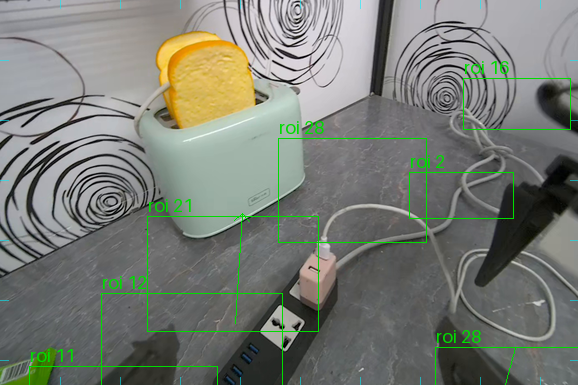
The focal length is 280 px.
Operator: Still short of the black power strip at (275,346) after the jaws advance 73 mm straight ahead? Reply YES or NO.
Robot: YES
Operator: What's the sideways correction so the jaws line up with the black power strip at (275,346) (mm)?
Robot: For the black power strip at (275,346): 29 mm to the left.
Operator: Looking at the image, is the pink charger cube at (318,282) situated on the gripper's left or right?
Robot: Should be right.
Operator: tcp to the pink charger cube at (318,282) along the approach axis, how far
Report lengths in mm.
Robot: 139 mm more.
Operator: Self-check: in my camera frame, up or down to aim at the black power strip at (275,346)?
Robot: Move down in the image.
